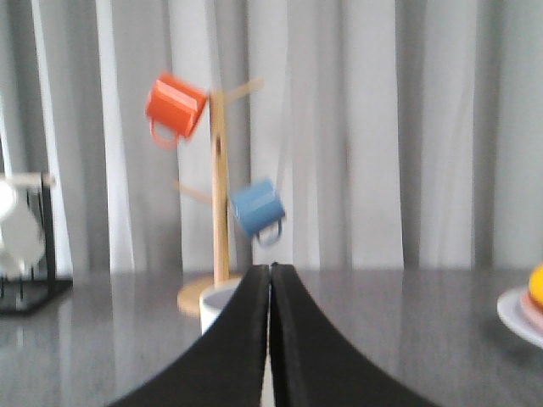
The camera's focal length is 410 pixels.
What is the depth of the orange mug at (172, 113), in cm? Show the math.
Real size ≈ 7.5 cm
Endpoints: (148, 101), (195, 125)
Size in the image = sqrt((195 - 148)^2 + (125 - 101)^2) = 53 px
Depth = focal length * real size / size in the image = 410 * 7.5 / 53 = 58.0 cm
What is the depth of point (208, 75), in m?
0.730
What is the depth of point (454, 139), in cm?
72.3
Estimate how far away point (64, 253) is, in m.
0.787
